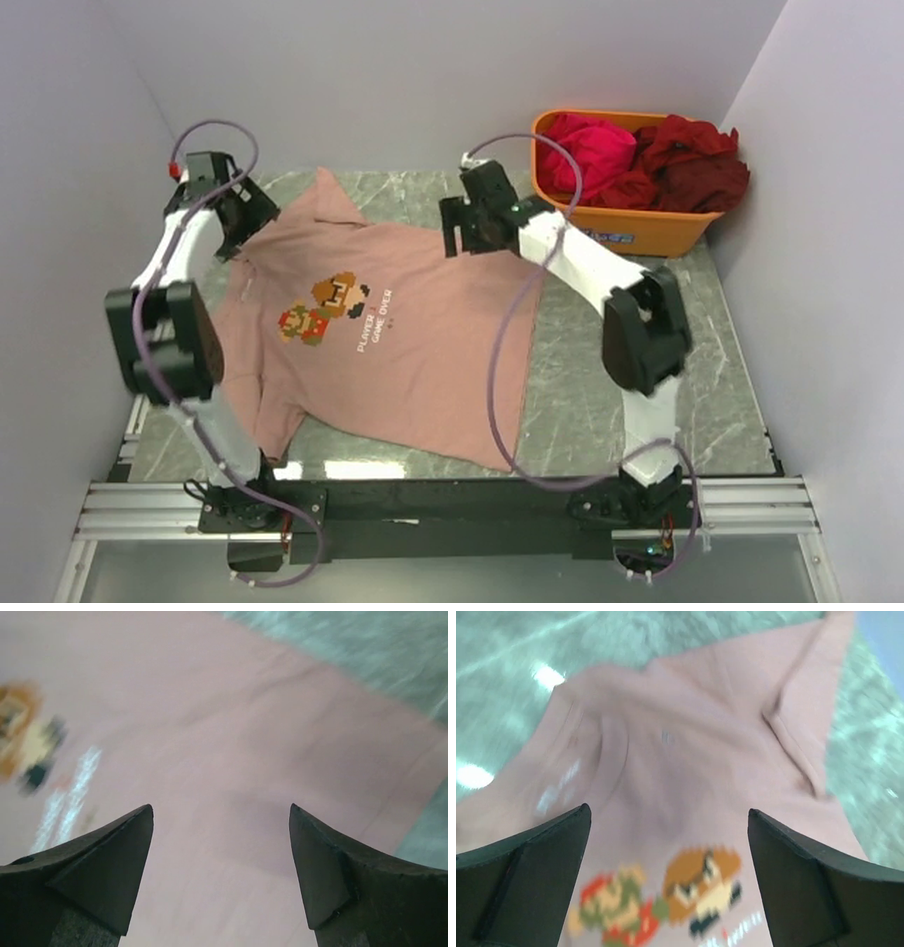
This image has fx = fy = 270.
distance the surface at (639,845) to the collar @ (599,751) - 102 millimetres
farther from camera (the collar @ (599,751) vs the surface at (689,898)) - The surface at (689,898)
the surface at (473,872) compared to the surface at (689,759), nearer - The surface at (473,872)
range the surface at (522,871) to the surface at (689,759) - 204 millimetres
